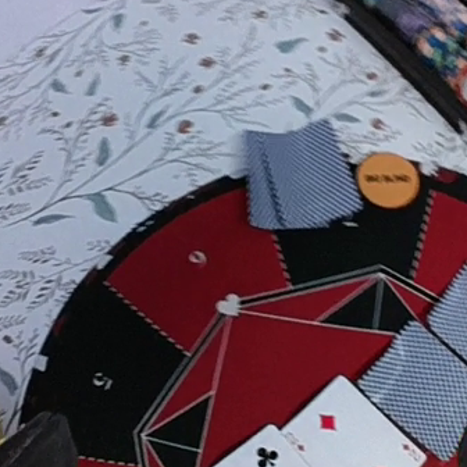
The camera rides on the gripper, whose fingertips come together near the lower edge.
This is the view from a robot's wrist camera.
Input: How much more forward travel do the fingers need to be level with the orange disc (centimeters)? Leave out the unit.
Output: 27.4
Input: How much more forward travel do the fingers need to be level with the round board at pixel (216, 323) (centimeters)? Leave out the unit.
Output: 19.7
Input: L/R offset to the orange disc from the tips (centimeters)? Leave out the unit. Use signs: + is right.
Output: +9.5
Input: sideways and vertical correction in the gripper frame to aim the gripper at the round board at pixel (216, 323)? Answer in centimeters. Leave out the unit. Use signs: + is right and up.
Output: [-3.6, -12.7]
